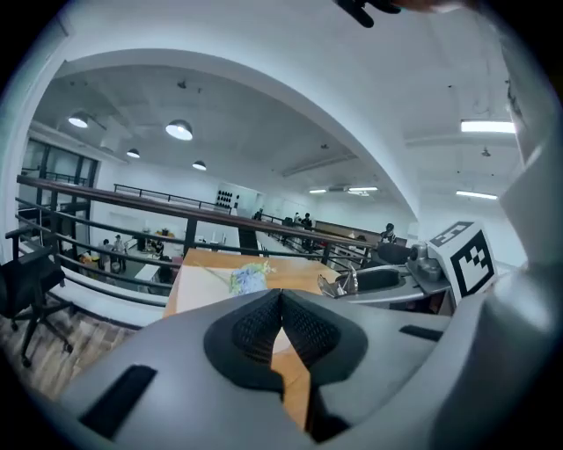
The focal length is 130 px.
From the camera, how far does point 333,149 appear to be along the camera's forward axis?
359.2cm

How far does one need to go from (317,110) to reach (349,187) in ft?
15.16

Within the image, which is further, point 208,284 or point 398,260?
point 398,260

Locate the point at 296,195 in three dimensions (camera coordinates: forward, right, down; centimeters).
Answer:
(709.3, 86.1, -159.1)

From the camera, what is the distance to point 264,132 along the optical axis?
3.57 meters

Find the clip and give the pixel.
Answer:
(342,284)

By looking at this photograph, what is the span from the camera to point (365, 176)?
4236 millimetres

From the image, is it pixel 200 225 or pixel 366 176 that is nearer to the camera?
pixel 366 176

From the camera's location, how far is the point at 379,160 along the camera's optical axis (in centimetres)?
151.6

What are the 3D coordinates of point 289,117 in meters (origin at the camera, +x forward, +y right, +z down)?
(2.712, 0.236, -2.621)

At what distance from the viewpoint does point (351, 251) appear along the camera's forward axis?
8.096 feet

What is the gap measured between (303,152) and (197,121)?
3.67m

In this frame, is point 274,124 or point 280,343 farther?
point 274,124

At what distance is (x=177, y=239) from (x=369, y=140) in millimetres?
2249

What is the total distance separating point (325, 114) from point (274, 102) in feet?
7.03

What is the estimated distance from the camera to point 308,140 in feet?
11.51

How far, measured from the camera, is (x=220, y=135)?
402.3 cm

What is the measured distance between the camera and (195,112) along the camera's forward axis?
9.034 feet
